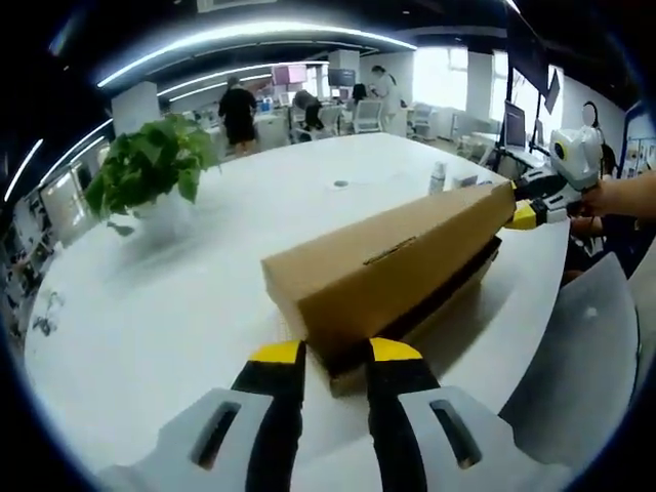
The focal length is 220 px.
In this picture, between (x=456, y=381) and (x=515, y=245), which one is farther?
(x=515, y=245)

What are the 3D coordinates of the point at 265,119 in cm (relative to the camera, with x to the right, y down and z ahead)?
(-95.5, -169.5, 248.7)

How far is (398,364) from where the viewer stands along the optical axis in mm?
80

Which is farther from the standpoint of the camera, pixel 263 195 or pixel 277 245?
pixel 263 195

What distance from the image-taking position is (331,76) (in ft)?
9.167

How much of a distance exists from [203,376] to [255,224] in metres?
0.330

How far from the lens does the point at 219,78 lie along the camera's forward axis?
3763 millimetres

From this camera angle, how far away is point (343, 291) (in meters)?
0.100

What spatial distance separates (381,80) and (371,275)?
12.075 feet

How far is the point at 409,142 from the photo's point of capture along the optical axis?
3.366ft

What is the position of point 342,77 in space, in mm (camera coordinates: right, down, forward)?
(114, -2852, 2905)

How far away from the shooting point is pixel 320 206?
503 millimetres

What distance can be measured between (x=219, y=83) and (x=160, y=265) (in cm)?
608.4

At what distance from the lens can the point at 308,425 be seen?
0.543ft

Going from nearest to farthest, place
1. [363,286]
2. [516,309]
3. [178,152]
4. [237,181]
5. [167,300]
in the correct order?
1. [363,286]
2. [516,309]
3. [167,300]
4. [178,152]
5. [237,181]

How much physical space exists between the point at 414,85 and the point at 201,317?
6.157 m

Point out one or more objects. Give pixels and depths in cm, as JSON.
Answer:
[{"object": "white desk", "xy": [195, 297], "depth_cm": 29.8}, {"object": "shoe box", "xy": [405, 297], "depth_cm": 12.2}]

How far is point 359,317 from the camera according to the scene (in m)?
0.104
